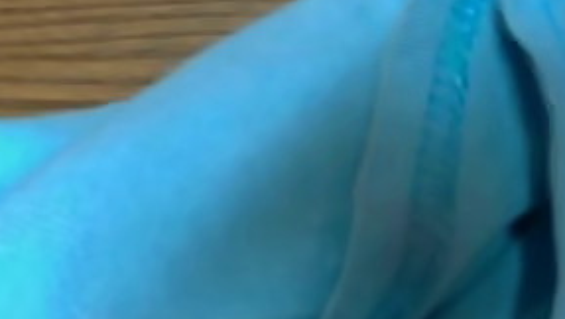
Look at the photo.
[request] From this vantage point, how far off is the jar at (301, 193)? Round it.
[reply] Jar not found
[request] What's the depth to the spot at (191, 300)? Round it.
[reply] About 5 inches
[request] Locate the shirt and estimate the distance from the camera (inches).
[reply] (392, 215), 5 inches
